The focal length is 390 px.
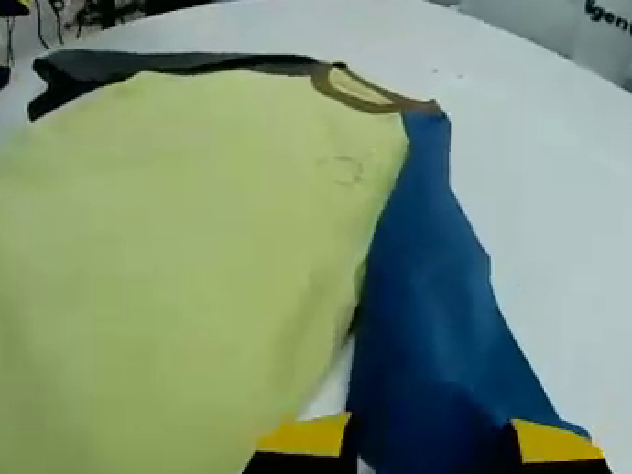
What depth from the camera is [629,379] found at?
0.150 m

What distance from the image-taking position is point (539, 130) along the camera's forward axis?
1.186 feet

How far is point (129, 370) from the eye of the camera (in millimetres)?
149

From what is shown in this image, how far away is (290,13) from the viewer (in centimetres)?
60.2

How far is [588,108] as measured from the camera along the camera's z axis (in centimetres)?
46.9

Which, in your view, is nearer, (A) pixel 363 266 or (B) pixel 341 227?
(A) pixel 363 266

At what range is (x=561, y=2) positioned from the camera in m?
1.063

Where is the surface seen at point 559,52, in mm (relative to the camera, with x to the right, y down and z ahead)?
(886, -737, 1150)

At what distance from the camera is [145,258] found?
0.194m

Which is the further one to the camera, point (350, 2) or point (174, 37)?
point (350, 2)

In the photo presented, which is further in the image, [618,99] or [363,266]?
[618,99]

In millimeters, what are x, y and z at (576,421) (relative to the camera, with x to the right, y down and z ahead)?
(116, 89, 136)

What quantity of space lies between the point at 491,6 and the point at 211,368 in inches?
59.95

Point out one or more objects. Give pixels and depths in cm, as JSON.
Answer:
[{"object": "blue sleeve", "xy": [425, 390], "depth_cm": 12.7}]

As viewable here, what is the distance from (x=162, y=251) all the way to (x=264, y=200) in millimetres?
69

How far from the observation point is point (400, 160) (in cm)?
27.4

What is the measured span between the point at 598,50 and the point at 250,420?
267.8 cm

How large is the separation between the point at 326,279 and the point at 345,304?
0.021m
